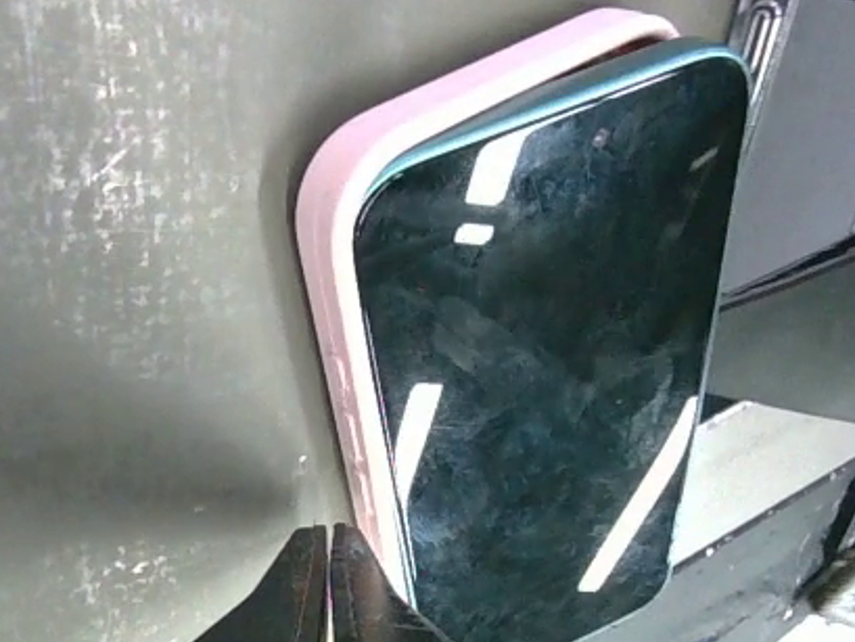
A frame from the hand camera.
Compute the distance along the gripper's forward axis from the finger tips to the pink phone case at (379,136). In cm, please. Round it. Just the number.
2
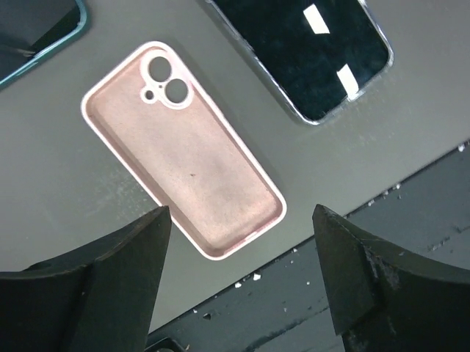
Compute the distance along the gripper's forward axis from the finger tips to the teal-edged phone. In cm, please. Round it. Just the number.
9
